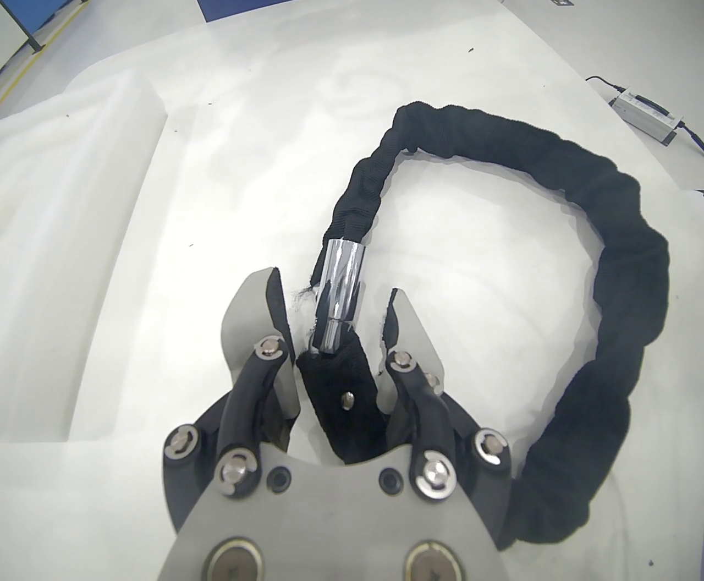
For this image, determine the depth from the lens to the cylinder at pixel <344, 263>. approx. 113 millimeters
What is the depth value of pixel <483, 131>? approx. 160 millimeters
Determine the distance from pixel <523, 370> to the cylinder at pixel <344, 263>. approx. 98 millimeters
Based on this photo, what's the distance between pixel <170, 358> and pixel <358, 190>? approx. 148 millimeters
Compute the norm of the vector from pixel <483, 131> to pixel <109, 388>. approx. 275 millimeters
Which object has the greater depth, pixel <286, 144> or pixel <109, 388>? pixel <286, 144>
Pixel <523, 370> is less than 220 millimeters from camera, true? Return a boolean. true
